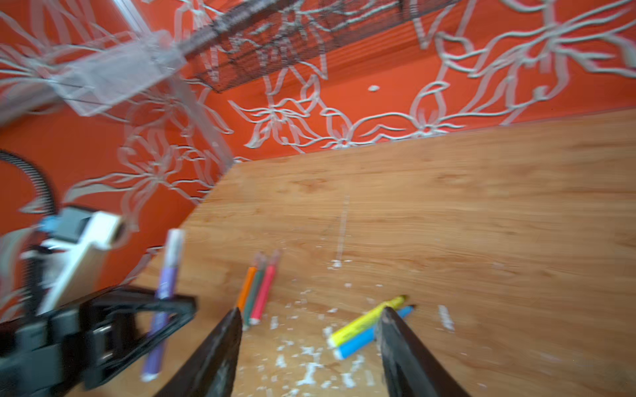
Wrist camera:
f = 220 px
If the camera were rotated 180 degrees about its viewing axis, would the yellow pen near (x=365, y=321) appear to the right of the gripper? No.
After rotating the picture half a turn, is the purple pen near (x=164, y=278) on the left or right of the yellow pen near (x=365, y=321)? Right.
